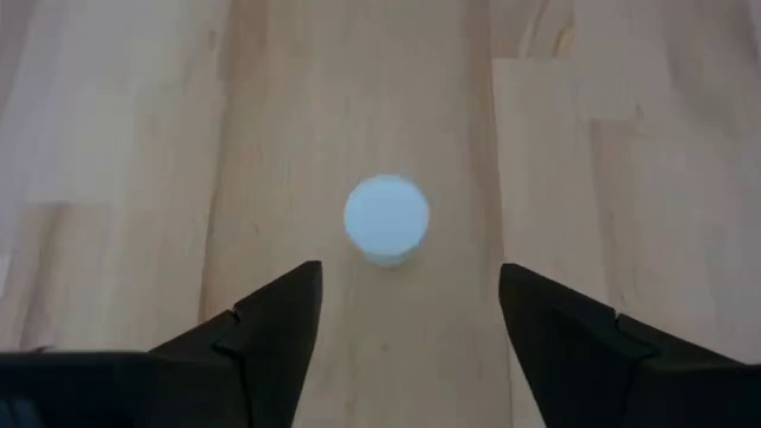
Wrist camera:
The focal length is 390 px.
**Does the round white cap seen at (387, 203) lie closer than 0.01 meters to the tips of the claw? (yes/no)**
No

